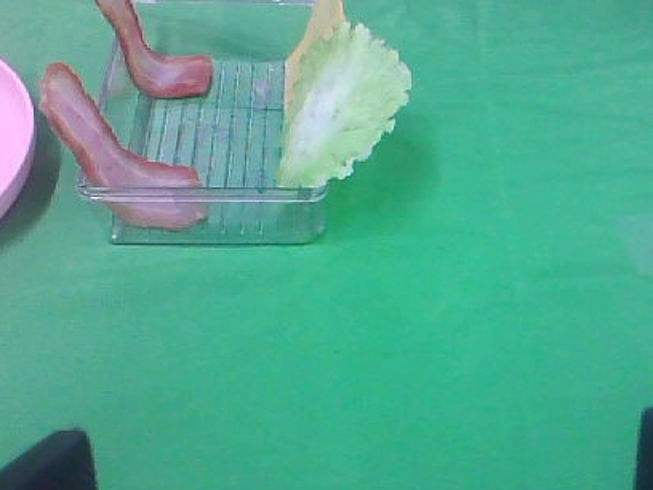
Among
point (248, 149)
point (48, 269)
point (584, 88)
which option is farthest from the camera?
point (584, 88)

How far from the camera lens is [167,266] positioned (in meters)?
0.445

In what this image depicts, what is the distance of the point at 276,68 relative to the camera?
558 millimetres

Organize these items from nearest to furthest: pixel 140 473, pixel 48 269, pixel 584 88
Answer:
pixel 140 473, pixel 48 269, pixel 584 88

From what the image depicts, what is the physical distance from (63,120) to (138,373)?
0.438 ft

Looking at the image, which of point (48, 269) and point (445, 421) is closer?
point (445, 421)

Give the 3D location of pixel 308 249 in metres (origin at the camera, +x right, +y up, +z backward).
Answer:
(-0.010, -0.002, -0.455)

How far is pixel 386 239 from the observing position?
1.512ft

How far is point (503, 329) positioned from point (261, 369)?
0.129 metres

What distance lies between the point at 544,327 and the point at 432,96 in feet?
0.634

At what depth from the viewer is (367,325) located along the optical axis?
422 millimetres

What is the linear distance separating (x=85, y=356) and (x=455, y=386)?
187mm

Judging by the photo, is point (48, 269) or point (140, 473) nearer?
point (140, 473)

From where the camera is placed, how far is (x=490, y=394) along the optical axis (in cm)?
39.6

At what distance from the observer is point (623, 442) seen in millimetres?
381

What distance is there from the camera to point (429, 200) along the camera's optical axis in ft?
1.578

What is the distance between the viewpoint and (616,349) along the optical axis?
0.415 m

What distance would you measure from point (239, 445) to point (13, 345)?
0.423ft

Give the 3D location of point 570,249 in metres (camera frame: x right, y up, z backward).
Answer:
(0.142, -0.002, -0.460)

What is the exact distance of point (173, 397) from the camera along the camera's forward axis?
0.392 metres

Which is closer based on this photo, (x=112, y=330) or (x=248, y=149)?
(x=112, y=330)

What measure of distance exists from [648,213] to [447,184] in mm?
122

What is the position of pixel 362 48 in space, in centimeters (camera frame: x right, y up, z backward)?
(2.0, 11.0, -45.2)
